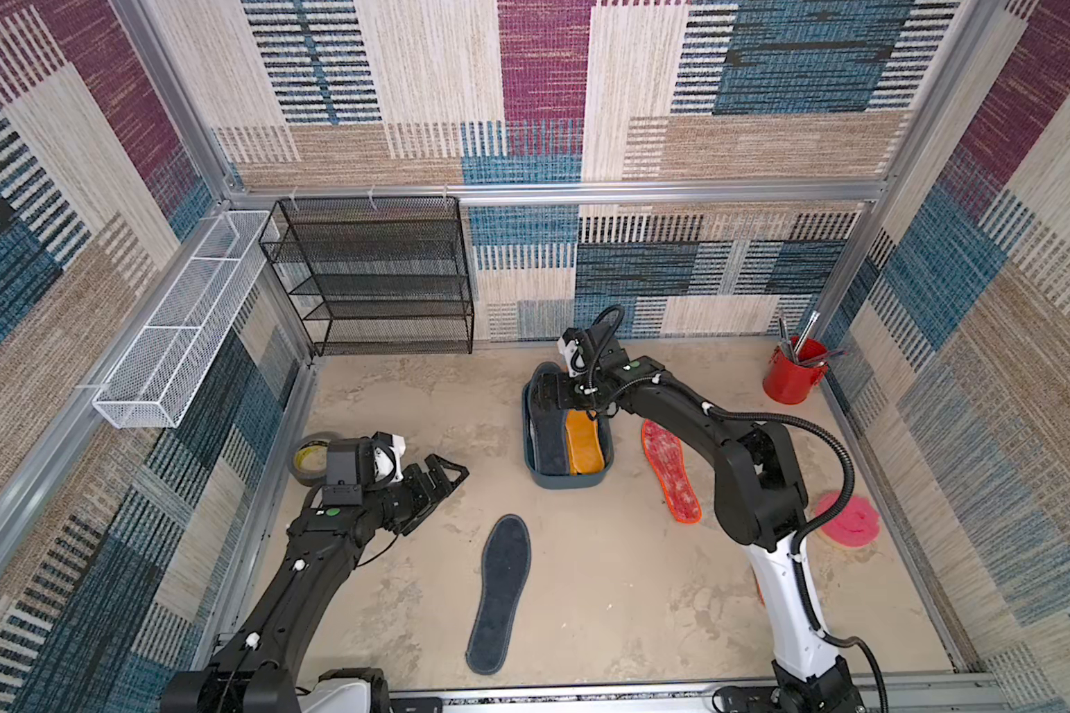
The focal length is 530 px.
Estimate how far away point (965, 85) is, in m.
0.81
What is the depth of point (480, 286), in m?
1.15
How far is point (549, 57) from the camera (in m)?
0.80
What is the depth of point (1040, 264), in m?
0.69
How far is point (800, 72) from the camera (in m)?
0.82
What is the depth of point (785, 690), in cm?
67.4
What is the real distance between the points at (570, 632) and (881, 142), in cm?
98.2
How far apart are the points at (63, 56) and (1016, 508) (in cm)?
136.6
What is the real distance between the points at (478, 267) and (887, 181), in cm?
78.2
